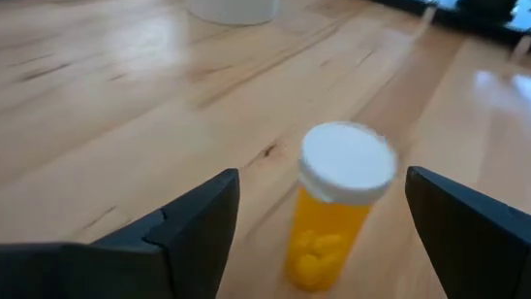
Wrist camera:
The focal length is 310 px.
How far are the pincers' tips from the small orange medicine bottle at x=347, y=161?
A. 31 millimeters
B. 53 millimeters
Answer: A. 31 millimeters
